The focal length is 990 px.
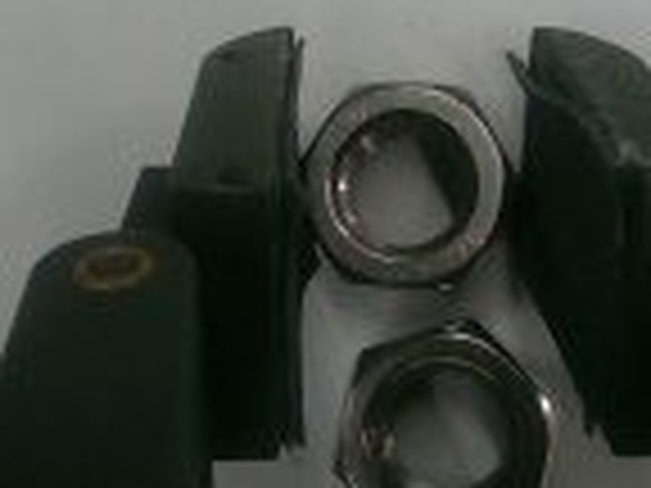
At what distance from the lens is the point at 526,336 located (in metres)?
0.105

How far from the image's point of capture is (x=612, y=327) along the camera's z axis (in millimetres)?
77

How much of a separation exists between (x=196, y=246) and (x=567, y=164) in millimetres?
32

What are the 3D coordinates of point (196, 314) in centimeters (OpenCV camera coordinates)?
(-0.9, 0.5, 6.9)

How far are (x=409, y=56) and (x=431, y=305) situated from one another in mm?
28

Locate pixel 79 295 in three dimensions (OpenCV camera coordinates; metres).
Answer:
(-0.017, 0.003, 0.070)

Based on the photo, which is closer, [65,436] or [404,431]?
[65,436]

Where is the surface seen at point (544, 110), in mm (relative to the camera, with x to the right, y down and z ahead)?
(20, -12, 87)

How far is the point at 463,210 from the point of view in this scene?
0.091 meters

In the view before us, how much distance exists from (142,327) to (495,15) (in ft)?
0.196

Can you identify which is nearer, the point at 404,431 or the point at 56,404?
the point at 56,404

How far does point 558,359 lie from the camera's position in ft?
0.342

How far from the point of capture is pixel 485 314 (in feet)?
0.345

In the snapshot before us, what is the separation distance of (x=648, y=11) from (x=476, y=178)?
0.109ft

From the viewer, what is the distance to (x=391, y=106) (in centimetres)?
8.8

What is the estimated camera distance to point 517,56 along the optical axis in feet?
0.349

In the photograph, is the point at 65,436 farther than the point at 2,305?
No

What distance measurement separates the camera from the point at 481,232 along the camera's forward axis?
0.088 m

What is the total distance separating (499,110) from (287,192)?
3.3 centimetres

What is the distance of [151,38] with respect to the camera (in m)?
0.115

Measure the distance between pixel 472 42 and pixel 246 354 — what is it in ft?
0.156
